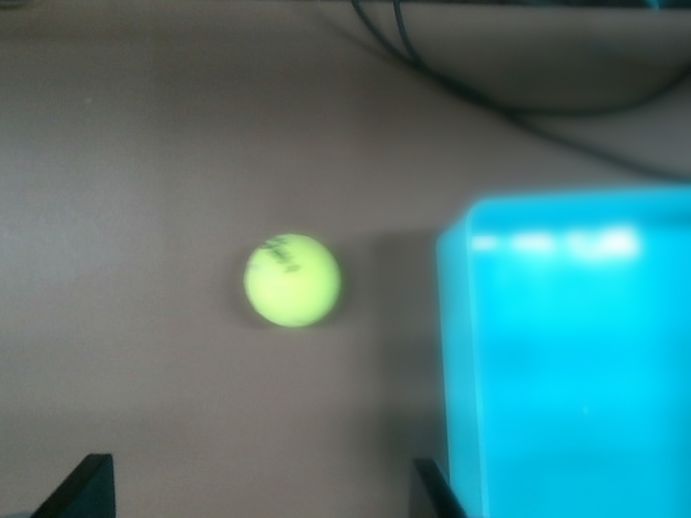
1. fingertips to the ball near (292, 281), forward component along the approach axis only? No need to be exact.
7 inches
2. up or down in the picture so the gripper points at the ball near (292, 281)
Up
